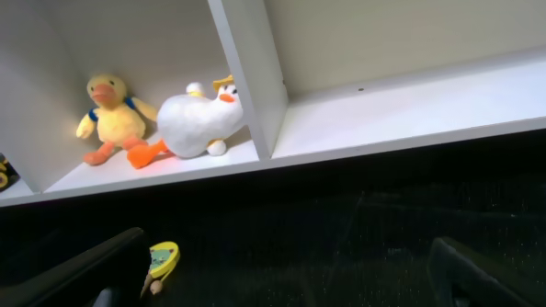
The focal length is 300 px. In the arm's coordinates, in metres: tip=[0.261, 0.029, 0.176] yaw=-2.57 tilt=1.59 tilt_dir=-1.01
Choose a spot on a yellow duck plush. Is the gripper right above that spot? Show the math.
Yellow duck plush: at (108, 114)
Where the gripper would land: below the picture
Offset right in the picture ≈ -0.286 m
Offset up in the picture ≈ 0.330 m
Picture right, in the arm's axes = (cos(yaw), sin(yaw)) = (cos(-2.57), sin(-2.57)) = (-0.841, -0.541)
Picture up, in the arm's axes = (-sin(yaw), cos(yaw)) = (0.541, -0.841)
Move = offset right × picture right + offset up × picture up = -0.286 × (-0.841, -0.541) + 0.330 × (0.541, -0.841) = (0.419, -0.123) m
New position = tip + move = (0.261, 0.029) + (0.419, -0.123) = (0.680, -0.094) m
Distance to move = √(0.419² + (-0.123)²) = 0.437 m
Lined up (within 0.02 m)? 0.437 ≥ 0.02, so no
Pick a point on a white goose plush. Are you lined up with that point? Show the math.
White goose plush: at (195, 123)
Where the gripper would land: below the picture
Offset right in the picture ≈ -0.126 m
Offset up in the picture ≈ 0.238 m
Picture right, in the arm's axes = (cos(yaw), sin(yaw)) = (cos(-2.57), sin(-2.57)) = (-0.841, -0.541)
Picture up, in the arm's axes = (-sin(yaw), cos(yaw)) = (0.541, -0.841)
Move = offset right × picture right + offset up × picture up = -0.126 × (-0.841, -0.541) + 0.238 × (0.541, -0.841) = (0.235, -0.132) m
New position = tip + move = (0.261, 0.029) + (0.235, -0.132) = (0.496, -0.103) m
Distance to move = √(0.235² + (-0.132)²) = 0.270 m
Lined up (within 0.02 m)? 0.270 ≥ 0.02, so no
